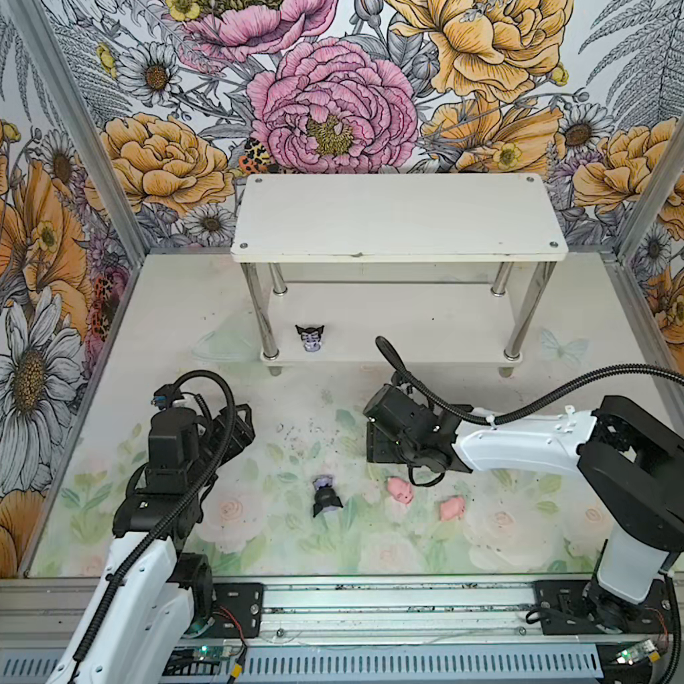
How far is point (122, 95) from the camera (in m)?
0.960
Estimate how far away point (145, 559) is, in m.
0.538
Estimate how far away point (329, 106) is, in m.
0.985
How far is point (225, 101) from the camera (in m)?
0.967
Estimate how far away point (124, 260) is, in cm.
119.8
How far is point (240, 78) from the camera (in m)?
0.939
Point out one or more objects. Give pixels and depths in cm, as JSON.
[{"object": "purple black-eared figure toy", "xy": [311, 337], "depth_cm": 92.7}, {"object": "black purple figure toy", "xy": [325, 497], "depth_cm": 83.8}, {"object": "aluminium base rail", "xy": [344, 608], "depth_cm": 76.7}, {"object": "white two-tier shelf", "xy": [345, 270], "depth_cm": 117.7}]
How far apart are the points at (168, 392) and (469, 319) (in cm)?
58.1
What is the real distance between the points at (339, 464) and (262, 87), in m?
0.705
